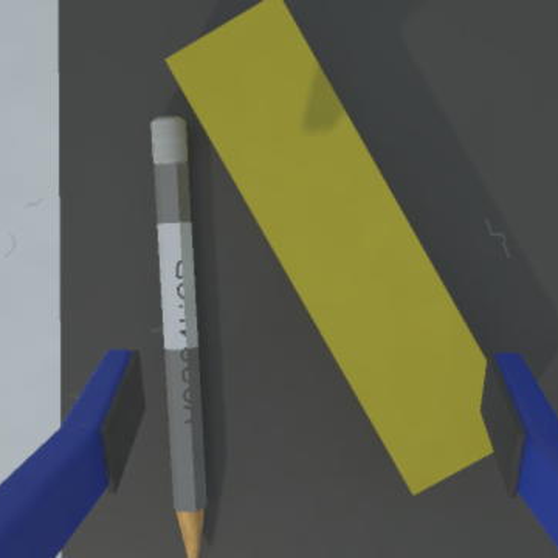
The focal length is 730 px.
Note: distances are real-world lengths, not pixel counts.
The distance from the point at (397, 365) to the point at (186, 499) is 0.07 m.
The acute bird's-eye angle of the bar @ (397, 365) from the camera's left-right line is 60 degrees.
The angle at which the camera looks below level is 85 degrees.
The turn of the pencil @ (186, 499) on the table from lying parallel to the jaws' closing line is 87 degrees.
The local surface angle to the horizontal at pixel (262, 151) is 0 degrees.
